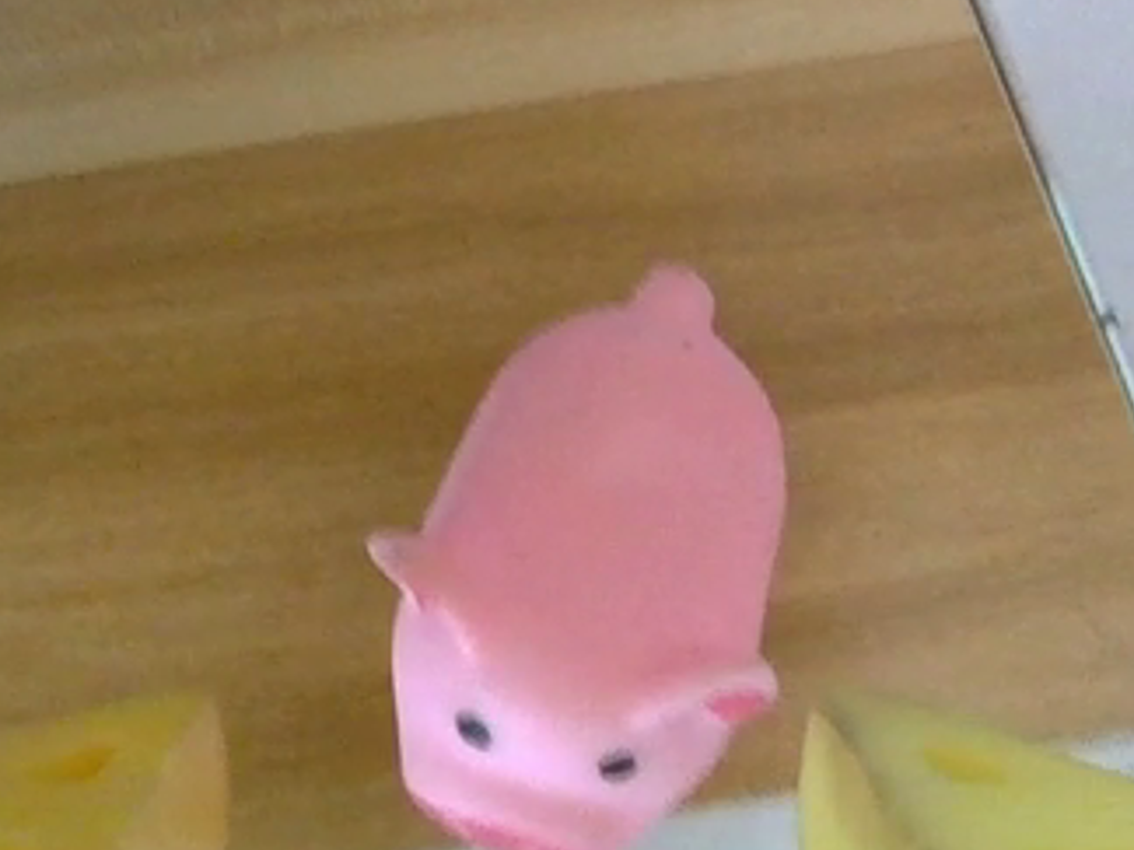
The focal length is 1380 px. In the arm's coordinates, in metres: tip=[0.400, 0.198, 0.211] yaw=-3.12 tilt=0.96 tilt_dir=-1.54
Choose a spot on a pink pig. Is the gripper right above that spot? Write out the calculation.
Pink pig: pixel (586, 568)
Spot straight below the gripper: (520, 793)
Offset right in the image ≈ 0.005 m
Offset up in the image ≈ 0.017 m
Image right, in the arm's axes = (cos(yaw), sin(yaw)) = (cos(-3.12), sin(-3.12)) = (-1.000, -0.022)
Image up, in the arm's axes = (-sin(yaw), cos(yaw)) = (0.022, -1.000)
Move = offset right × image right + offset up × image up = 0.005 × (-1.000, -0.022) + 0.017 × (0.022, -1.000) = (-0.005, -0.017) m
Target = tip + move = (0.400, 0.198) + (-0.005, -0.017) = (0.395, 0.181) m
Length of the move = √((-0.005)² + (-0.017)²) = 0.018 m
Lined up (within 0.02 m)? 0.018 < 0.02, so yes
